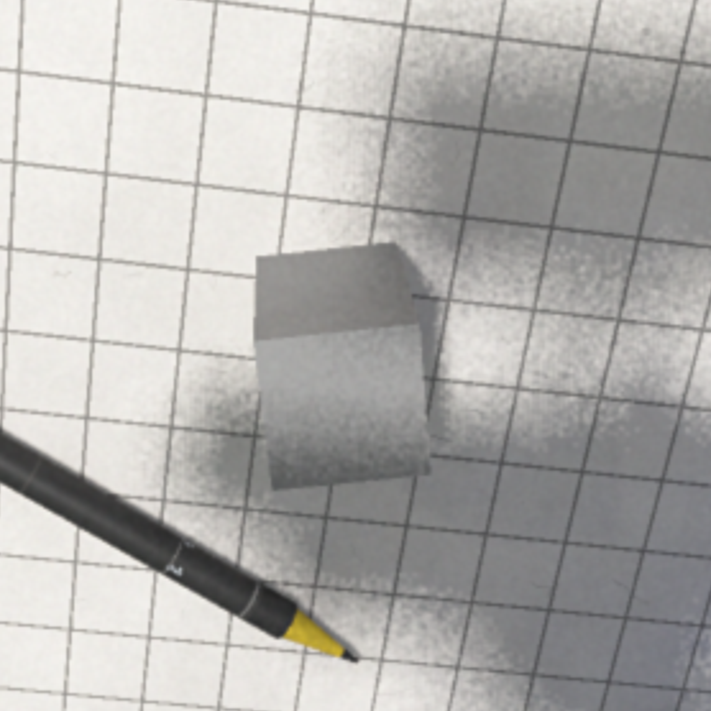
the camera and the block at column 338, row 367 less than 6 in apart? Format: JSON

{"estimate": false}

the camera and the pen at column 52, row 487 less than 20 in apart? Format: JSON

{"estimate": true}

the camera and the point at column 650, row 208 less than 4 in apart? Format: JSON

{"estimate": false}

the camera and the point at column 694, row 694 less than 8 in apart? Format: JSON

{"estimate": false}

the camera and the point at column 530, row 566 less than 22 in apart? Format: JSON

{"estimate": true}

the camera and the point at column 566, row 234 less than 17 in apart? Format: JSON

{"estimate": true}

